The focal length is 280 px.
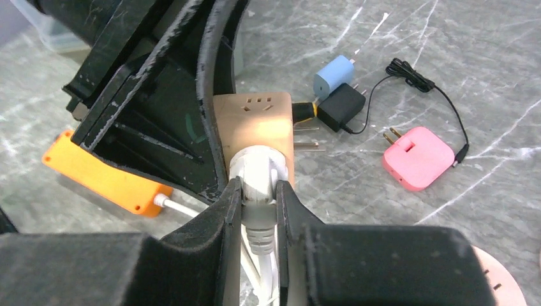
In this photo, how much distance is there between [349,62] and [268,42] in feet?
0.462

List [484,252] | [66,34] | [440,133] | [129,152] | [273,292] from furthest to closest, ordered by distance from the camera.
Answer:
1. [440,133]
2. [66,34]
3. [484,252]
4. [273,292]
5. [129,152]

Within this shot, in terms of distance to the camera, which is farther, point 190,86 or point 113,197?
point 113,197

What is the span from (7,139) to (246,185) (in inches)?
17.55

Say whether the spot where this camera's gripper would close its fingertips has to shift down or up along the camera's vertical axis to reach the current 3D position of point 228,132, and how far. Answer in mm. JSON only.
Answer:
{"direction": "up", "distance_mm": 29}

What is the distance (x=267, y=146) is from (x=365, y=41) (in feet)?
1.034

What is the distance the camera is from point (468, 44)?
0.374m

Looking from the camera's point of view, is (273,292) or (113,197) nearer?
(273,292)

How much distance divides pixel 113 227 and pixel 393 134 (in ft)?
1.145

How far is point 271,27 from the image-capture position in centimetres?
42.5

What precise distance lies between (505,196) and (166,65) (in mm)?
348

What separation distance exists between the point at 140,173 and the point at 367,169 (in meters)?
0.246

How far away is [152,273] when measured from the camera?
32 millimetres

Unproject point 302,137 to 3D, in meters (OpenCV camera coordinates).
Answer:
(0.033, -0.018, 0.343)

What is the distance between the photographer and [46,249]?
3.2cm

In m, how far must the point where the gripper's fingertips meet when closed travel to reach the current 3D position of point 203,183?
0.037

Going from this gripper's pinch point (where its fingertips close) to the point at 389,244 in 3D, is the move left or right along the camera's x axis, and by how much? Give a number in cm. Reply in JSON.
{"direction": "right", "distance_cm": 2.0}

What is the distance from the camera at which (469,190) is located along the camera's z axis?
29.7 centimetres

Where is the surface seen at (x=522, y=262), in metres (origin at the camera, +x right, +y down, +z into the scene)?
(0.239, 0.107, 0.265)

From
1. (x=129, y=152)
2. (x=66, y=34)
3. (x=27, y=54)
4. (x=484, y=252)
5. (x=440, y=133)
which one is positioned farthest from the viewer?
(x=27, y=54)

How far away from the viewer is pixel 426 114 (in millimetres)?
338

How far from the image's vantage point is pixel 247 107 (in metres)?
0.169

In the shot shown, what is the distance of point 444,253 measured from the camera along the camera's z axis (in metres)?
0.033

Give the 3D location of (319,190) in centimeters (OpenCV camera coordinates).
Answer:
(5.0, 4.4, 31.4)

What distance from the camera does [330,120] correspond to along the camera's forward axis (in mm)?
329

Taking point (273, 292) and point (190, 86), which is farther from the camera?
point (273, 292)

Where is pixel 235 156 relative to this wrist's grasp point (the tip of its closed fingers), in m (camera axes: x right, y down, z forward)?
(-0.016, -0.016, 0.003)
